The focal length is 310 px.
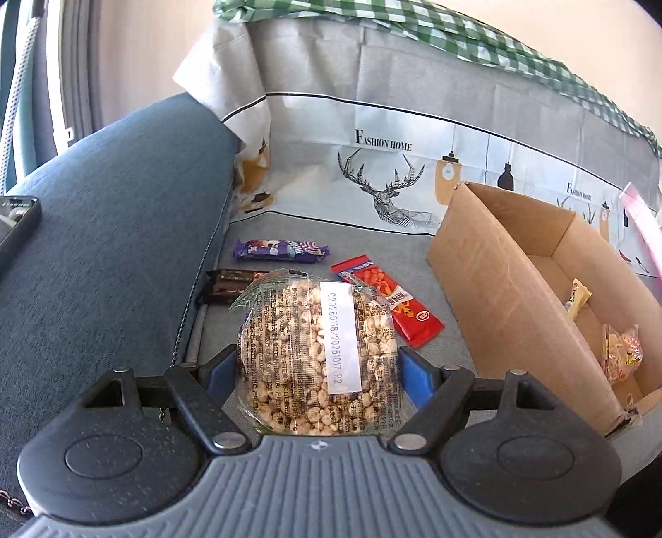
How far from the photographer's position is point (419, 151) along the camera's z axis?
575mm

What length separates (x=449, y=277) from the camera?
1.221 feet

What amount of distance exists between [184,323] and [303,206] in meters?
0.289

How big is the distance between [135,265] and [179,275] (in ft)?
0.210

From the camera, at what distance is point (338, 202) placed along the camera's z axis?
1.694 feet

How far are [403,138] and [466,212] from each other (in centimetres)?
30.2

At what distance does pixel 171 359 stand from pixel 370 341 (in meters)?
0.161

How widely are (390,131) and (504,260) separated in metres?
0.399

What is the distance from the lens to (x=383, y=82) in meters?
0.502

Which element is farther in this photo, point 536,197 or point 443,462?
point 536,197

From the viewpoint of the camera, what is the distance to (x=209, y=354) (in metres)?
0.266

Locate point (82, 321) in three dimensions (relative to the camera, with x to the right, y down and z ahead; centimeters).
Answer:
(-11.5, 2.1, 11.4)

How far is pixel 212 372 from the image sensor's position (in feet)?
0.343

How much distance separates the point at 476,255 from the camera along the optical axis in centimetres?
31.5

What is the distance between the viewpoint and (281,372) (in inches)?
4.69

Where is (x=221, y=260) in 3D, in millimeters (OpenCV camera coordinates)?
(-125, -20, 370)

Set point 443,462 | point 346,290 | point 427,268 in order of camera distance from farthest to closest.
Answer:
point 427,268 > point 346,290 > point 443,462

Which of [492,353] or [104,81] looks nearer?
[492,353]

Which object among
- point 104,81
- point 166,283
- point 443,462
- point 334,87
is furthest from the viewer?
point 104,81

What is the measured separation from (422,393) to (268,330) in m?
0.067

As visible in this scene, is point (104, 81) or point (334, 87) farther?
point (104, 81)

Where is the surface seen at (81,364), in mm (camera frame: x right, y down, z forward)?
(-109, 40, 104)

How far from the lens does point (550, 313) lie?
198 millimetres
